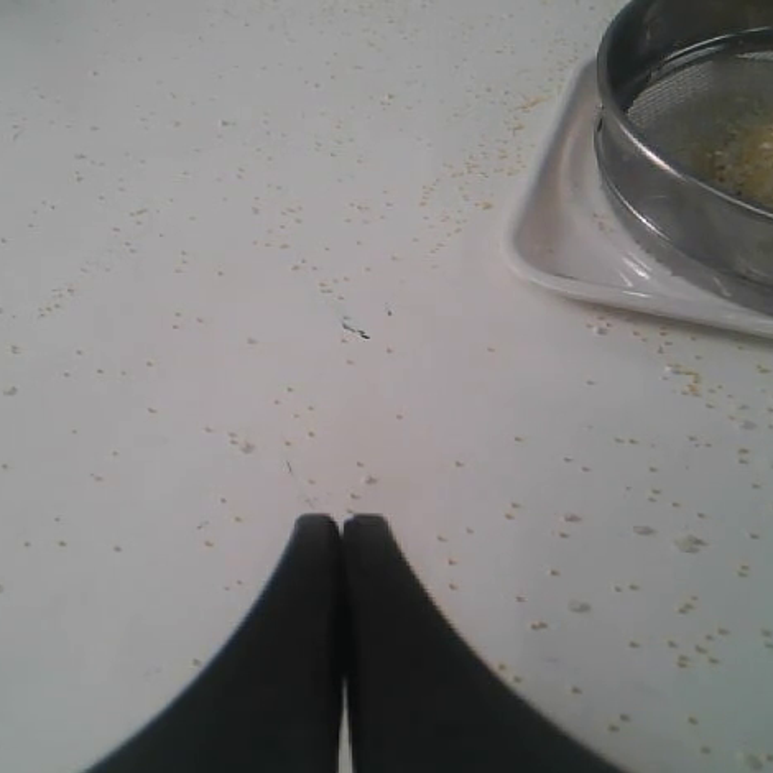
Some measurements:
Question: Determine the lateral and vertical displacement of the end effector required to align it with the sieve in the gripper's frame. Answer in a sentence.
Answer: That's 18 centimetres right and 6 centimetres up.

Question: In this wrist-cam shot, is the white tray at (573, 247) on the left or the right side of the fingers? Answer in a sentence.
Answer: Pretty sure it's right.

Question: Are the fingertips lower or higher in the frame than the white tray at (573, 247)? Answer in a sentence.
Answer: The fingertips are lower in the frame.

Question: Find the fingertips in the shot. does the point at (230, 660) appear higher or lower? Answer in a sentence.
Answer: The point at (230, 660) is lower in the shot.

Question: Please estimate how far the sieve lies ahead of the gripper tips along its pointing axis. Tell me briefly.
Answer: 32 centimetres or so.

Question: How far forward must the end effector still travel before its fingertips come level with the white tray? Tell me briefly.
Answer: 24 centimetres in the pointing direction.

